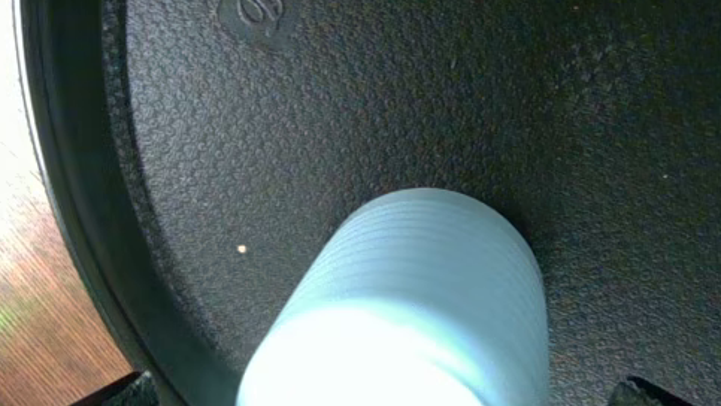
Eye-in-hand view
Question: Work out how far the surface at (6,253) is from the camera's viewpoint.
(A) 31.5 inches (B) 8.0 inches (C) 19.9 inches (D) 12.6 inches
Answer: (B) 8.0 inches

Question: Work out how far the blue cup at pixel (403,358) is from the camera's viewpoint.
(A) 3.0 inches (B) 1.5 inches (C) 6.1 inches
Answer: (A) 3.0 inches

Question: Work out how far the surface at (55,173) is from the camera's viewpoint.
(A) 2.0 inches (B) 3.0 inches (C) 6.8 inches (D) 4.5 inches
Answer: (C) 6.8 inches

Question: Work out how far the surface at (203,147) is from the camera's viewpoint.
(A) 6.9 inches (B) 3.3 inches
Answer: (A) 6.9 inches

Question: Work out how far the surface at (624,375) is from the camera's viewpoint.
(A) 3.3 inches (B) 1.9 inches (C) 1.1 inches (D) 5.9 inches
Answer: (D) 5.9 inches

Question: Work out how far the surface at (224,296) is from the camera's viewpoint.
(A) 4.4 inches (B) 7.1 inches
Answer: (B) 7.1 inches

